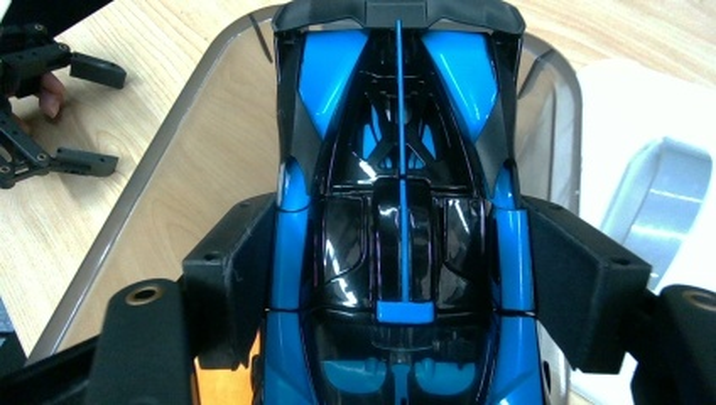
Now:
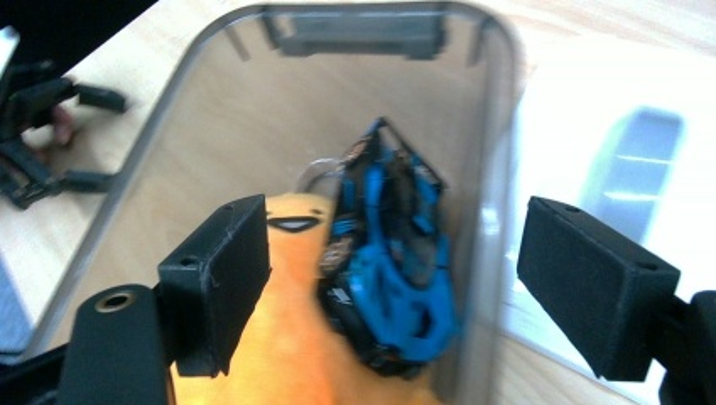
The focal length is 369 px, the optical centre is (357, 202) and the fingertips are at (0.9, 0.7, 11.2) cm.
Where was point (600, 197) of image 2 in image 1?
[631, 230]
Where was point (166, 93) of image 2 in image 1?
[186, 88]
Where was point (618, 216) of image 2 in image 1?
[648, 251]
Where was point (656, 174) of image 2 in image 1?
[689, 212]
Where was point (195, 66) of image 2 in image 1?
[220, 63]
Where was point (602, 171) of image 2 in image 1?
[630, 203]
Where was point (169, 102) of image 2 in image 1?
[190, 99]
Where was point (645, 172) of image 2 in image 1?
[678, 210]
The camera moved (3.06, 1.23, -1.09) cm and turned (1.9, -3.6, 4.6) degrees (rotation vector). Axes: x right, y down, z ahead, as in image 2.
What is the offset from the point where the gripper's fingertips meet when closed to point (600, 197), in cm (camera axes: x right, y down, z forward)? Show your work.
In image 1: (631, 230)
Lens distortion: small
With the camera's turn undone = (631, 230) rotated by (-1.9, 3.6, -4.6) degrees = (671, 220)
Disparity in x = 671 - 600 = 71 px
Pixels from centre = 671 - 357 = 314 px
Depth = (focal length · move right - pixels from centre · move ahead) / disparity = (369 · 3.06 - 314 · (-1.09)) / 71 = (1129.14 - (-342.26)) / 71 = 1471.4 / 71 = 20.7 cm
Right of the camera ≈ 13.8 cm
Down from the camera ≈ -0.3 cm
From the fingertips = (right, down, depth) - fingertips = (13.8, -0.3, 20.7) - (0.9, 0.7, 11.2) = (12.9, -1.0, 9.5) cm
Would the fingertips close on that exact spot? no
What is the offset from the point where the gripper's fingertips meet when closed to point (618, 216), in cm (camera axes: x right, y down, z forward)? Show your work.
In image 1: (648, 251)
Lens distortion: small
With the camera's turn undone = (648, 251) rotated by (-1.9, 3.6, -4.6) degrees = (693, 241)
Disparity in x = 693 - 618 = 75 px
Pixels from centre = 693 - 357 = 336 px
Depth = (focal length · move right - pixels from centre · move ahead) / disparity = (369 · 3.06 - 336 · (-1.09)) / 75 = (1129.14 - (-366.24)) / 75 = 1495.38 / 75 = 19.9 cm
Right of the camera ≈ 14.3 cm
Down from the camera ≈ 0.8 cm
From the fingertips = (right, down, depth) - fingertips = (14.3, 0.8, 19.9) - (0.9, 0.7, 11.2) = (13.4, 0.1, 8.7) cm
Would the fingertips close on that exact spot? no
